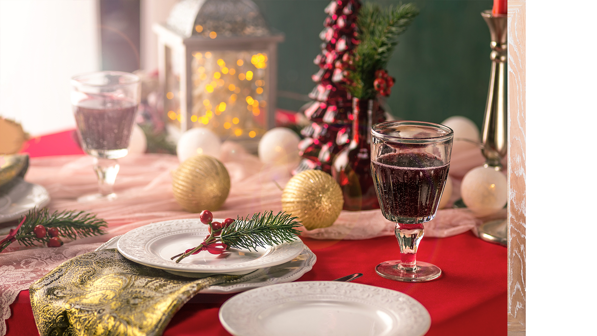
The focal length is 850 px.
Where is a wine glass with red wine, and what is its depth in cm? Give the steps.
Position in the image: (409, 188)
Edge pixels: (407, 281), (410, 122)
Size in the image = sqrt((410 - 407)^2 + (281 - 122)^2) = 159 px
True size: about 15.8 cm
Depth = focal length * true size / size in the image = 850 * 15.8 / 159 = 84.5 cm
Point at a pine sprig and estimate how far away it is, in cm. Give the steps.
Position in the image: (249, 234)
Edge pixels: (172, 258), (298, 221)
Size in the image = sqrt((298 - 172)^2 + (258 - 221)^2) = 131 px
True size: about 13.2 cm
Depth = focal length * true size / size in the image = 850 * 13.2 / 131 = 85.6 cm
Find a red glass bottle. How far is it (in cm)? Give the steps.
Position in the image: (358, 159)
Edge pixels: (353, 210), (363, 100)
Size in the image = sqrt((363 - 353)^2 + (210 - 100)^2) = 110 px
True size: about 13.8 cm
Depth = focal length * true size / size in the image = 850 * 13.8 / 110 = 106.6 cm
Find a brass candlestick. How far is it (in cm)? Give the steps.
Position in the image: (496, 116)
Edge pixels: (492, 241), (498, 15)
Size in the image = sqrt((498 - 492)^2 + (241 - 15)^2) = 226 px
True size: about 28.3 cm
Depth = focal length * true size / size in the image = 850 * 28.3 / 226 = 106.4 cm
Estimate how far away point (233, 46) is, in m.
1.375
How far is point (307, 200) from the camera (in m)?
0.973
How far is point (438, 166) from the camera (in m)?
0.837
